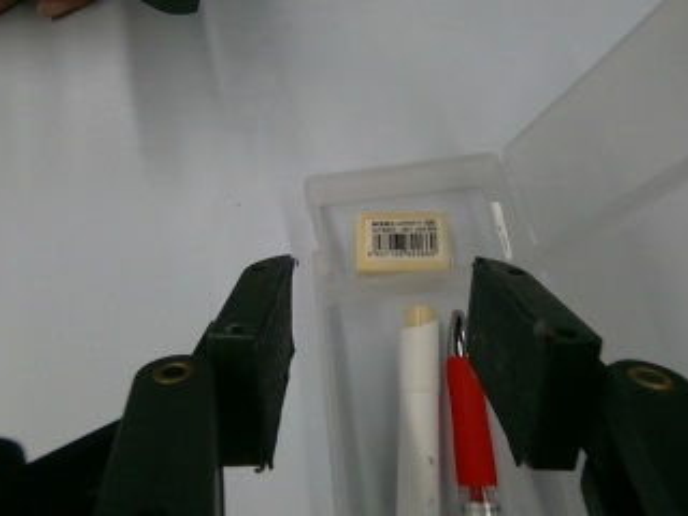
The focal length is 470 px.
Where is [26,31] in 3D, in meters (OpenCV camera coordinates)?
(-0.165, -0.118, 0.238)

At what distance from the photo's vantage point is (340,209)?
18.7cm

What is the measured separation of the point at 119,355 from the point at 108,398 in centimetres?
1.5

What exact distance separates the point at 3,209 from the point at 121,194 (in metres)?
0.053

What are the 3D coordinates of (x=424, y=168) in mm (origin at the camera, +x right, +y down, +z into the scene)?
(32, -36, 187)

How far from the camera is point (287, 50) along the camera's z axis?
0.223 m

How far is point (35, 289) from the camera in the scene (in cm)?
18.2

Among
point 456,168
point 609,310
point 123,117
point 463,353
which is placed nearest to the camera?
point 609,310

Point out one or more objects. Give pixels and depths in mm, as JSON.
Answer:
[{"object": "white stick", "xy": [422, 396], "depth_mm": 150}, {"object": "red pen", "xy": [471, 424], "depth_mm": 144}, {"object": "cream eraser", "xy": [403, 239], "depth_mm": 164}]

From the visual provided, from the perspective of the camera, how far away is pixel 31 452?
158 mm

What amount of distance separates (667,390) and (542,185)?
0.326ft

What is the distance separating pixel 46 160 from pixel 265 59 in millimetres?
110

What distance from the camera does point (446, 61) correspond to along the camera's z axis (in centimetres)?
21.5

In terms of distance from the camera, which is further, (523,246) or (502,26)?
(502,26)

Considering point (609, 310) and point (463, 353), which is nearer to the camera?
point (609, 310)

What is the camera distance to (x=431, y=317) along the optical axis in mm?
156

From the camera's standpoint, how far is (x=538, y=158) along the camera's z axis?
0.153 m

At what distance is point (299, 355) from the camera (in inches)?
6.55
